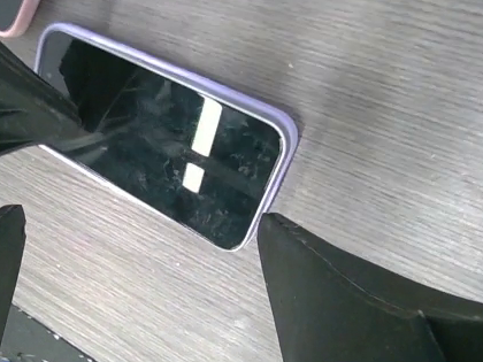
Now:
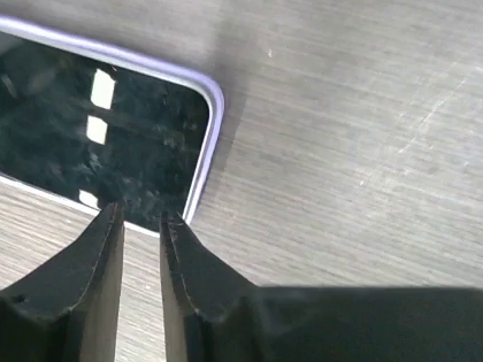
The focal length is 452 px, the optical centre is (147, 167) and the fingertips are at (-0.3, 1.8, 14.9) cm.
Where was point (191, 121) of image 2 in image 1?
[265, 153]
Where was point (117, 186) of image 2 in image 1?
[192, 201]
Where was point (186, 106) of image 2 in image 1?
[263, 139]
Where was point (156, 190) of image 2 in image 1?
[226, 209]
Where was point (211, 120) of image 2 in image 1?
[283, 154]
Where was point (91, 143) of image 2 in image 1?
[176, 159]
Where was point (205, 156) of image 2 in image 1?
[273, 185]
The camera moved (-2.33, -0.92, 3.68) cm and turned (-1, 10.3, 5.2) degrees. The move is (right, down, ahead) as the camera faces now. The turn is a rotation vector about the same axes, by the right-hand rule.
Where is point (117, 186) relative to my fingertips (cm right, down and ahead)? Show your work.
Same point in image 1: (192, 201)
Lens distortion: small
Corrected for the turn = (192, 201) rotated by (1, -10.3, -5.2) degrees = (113, 192)
Parallax in y = 192 - 186 = 6 px, too small to triangulate
Depth by eye: about 20.1 cm
Right of the camera = (x - centre x) * depth / focal length = (117 - 147) * 20.1 / 452 = -1.3 cm
Down from the camera = (y - centre y) * depth / focal length = (186 - 167) * 20.1 / 452 = 0.8 cm
From the fingertips = (right, down, depth) - fingertips = (-1.3, 0.8, 20.1) - (-0.3, 1.8, 14.9) = (-1.0, -1.0, 5.2) cm
Between the fingers? no
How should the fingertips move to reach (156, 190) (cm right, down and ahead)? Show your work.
Same point in image 1: (226, 209)
Lens distortion: small
Corrected for the turn = (226, 209) rotated by (1, -10.3, -5.2) degrees = (147, 197)
Parallax in x = 147 - 156 = -9 px, too small to triangulate
Depth by eye: about 19.5 cm
Right of the camera = (x - centre x) * depth / focal length = (156 - 147) * 19.5 / 452 = 0.4 cm
Down from the camera = (y - centre y) * depth / focal length = (190 - 167) * 19.5 / 452 = 1.0 cm
From the fingertips = (right, down, depth) - fingertips = (0.4, 1.0, 19.5) - (-0.3, 1.8, 14.9) = (0.7, -0.8, 4.6) cm
Between the fingers? no
